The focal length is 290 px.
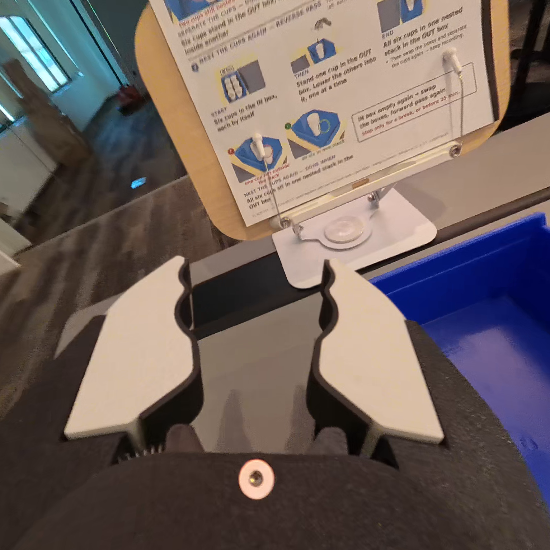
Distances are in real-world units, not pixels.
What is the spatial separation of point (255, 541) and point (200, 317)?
1.409 feet

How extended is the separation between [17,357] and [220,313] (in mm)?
1987

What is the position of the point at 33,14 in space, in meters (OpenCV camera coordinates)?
(-4.065, -4.354, 4.626)

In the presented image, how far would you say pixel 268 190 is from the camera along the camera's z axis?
315mm

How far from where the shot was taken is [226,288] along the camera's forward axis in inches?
18.85

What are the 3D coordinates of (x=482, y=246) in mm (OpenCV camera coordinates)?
(193, -27, 284)

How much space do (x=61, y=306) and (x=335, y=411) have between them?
2351mm

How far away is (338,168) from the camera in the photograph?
12.43 inches

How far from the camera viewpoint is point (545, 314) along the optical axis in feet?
1.00

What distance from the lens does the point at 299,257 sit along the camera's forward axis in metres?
0.47

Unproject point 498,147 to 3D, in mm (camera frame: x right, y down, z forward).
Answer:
(371, -213, 508)

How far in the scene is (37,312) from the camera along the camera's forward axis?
192.6 cm

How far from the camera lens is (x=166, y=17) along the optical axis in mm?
250

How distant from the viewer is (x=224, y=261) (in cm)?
52.8

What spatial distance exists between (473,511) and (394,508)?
0.02 m

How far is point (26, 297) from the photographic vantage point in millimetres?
2125
